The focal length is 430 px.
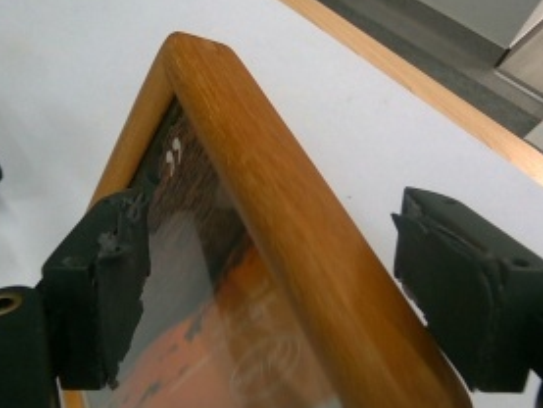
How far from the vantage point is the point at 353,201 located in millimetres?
301

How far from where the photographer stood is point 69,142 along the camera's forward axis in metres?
0.285

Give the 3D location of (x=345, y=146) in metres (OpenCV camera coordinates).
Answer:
(0.056, -0.044, 0.329)

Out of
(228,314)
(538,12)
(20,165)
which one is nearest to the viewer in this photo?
(228,314)

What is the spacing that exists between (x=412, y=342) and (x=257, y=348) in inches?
1.29

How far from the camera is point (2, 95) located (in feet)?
0.973

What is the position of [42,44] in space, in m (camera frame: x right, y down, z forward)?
(-0.189, -0.132, 0.333)

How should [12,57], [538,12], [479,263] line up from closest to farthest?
[479,263] < [12,57] < [538,12]

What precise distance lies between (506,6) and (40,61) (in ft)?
5.342

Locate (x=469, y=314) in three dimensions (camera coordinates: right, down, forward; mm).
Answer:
(33, 19, 75)

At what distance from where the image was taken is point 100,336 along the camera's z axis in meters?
0.068

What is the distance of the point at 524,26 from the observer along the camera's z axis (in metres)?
1.514

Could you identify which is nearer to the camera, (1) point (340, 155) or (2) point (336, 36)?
(1) point (340, 155)

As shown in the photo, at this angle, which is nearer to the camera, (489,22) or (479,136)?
(479,136)

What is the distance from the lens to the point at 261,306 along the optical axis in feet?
0.312

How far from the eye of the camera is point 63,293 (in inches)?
2.58

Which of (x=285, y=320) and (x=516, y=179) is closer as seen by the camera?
(x=285, y=320)

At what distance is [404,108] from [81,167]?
0.261 meters

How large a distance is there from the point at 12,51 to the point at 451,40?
167.2 cm

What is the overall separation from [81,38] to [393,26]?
1588mm

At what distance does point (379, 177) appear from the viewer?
31.7 cm

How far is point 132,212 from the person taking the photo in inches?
3.43

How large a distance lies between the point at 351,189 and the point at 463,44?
160.3 cm
